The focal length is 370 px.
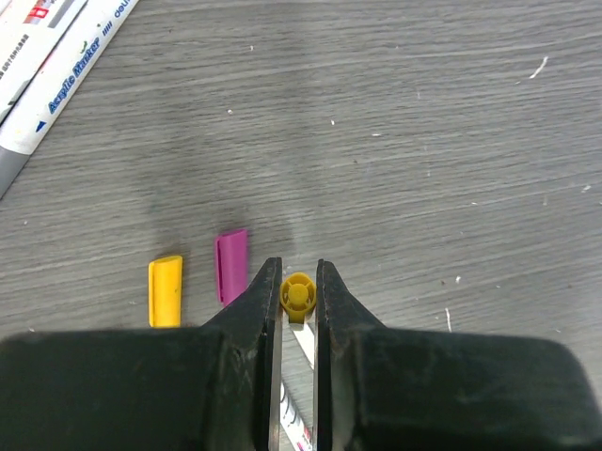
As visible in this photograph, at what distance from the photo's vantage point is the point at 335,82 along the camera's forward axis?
162 mm

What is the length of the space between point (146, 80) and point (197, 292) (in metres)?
0.094

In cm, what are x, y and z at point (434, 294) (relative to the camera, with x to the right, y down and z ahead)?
(7.1, 3.6, 19.8)

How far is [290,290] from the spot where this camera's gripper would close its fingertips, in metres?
0.037

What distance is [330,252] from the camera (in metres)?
0.181

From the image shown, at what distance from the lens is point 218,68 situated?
152mm

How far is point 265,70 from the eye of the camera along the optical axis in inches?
6.12

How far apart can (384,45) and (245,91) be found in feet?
0.212

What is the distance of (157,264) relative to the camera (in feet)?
0.512

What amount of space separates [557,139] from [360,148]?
0.352 ft

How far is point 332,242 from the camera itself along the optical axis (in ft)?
0.589

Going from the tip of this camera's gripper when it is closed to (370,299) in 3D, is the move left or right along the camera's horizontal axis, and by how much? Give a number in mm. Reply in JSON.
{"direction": "right", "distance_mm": 38}

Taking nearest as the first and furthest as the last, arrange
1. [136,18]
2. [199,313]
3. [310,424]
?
1. [136,18]
2. [199,313]
3. [310,424]

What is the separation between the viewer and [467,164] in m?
0.183

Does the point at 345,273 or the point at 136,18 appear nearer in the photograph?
the point at 136,18

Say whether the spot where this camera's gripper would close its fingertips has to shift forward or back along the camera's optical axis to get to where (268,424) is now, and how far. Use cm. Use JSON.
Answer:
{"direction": "back", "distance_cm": 7.6}

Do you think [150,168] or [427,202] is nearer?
[150,168]

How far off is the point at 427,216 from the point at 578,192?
0.090m

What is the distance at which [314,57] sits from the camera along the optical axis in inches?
6.21

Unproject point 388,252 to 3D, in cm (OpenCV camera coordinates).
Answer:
(4.4, 1.3, 18.7)

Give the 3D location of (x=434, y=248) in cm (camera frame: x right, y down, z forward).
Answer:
(6.9, 1.1, 19.1)

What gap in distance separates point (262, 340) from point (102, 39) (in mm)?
131

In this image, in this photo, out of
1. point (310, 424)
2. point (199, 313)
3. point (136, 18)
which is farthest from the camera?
point (310, 424)

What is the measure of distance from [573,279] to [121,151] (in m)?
0.250

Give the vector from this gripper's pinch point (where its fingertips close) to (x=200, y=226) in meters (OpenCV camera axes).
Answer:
(-0.043, -0.017, 0.016)

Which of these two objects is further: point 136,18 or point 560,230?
point 560,230

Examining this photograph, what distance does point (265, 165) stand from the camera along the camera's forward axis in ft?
0.541
